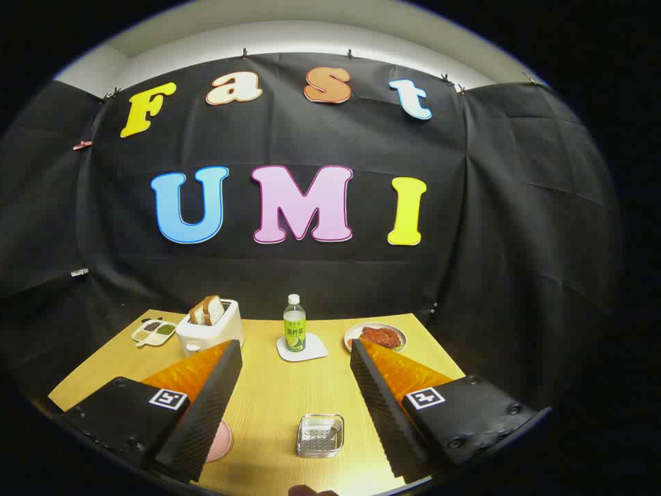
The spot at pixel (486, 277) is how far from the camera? 32.5 inches
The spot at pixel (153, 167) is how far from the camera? 26.0 inches
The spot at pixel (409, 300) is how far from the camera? 37.3 inches
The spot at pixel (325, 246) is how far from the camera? 33.0 inches
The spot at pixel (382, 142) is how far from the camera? 32.2 inches
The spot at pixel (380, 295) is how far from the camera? 35.9 inches
